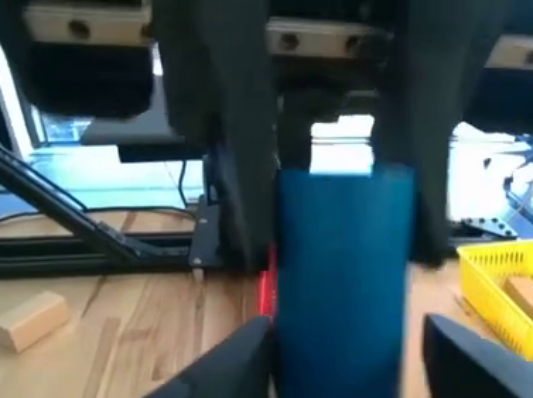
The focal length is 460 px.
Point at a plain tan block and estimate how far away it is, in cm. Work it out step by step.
Pixel: (40, 315)
Opposite edges: (22, 304), (42, 338)
Size in the image = √((42 − 22)² + (338 − 304)²) = 39 px
Physical size ≈ 3.9 cm
Distance = focal length × physical size ÷ size in the image = 460 × 3.9 ÷ 39 = 46.0 cm
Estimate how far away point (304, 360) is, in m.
0.099
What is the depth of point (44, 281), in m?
0.543
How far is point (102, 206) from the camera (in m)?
0.719
